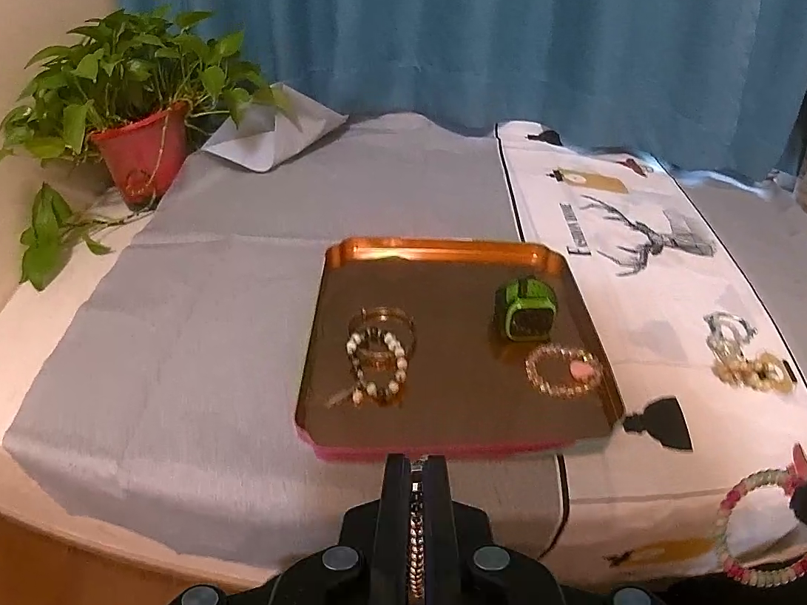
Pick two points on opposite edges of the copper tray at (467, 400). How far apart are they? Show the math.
True size: about 25.9 cm
Edge pixels: (308, 349), (603, 349)
Size in pixels = 603 - 308 = 295 px
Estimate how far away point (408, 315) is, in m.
0.417
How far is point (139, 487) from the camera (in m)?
0.297
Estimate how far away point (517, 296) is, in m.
0.387
